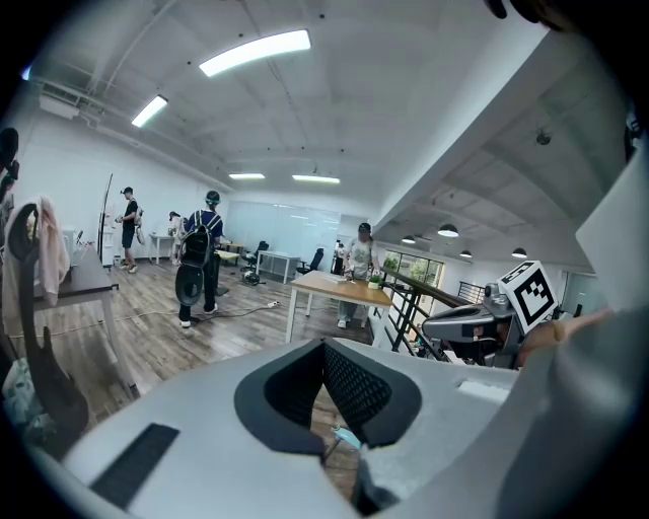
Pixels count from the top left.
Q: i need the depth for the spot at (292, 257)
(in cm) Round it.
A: Roughly 422 cm.
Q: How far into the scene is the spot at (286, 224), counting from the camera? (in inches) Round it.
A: Roughly 198 in.
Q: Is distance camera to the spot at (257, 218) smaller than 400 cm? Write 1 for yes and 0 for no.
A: 0
